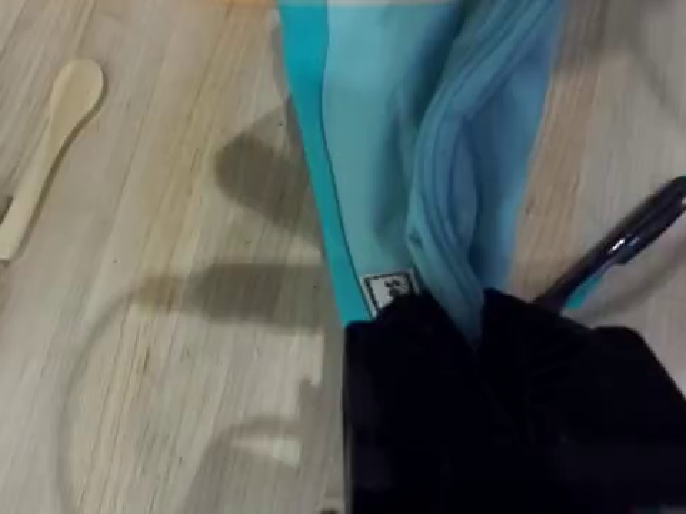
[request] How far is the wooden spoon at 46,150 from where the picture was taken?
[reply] about 267mm
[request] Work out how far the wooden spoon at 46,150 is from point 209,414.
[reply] about 159mm
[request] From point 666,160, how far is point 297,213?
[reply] about 195mm
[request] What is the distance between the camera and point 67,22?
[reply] about 280mm
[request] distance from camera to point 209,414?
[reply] about 252mm
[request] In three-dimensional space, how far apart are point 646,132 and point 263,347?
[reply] about 230mm
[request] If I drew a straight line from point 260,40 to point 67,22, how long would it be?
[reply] about 105mm
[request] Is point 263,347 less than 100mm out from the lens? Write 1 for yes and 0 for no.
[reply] 0
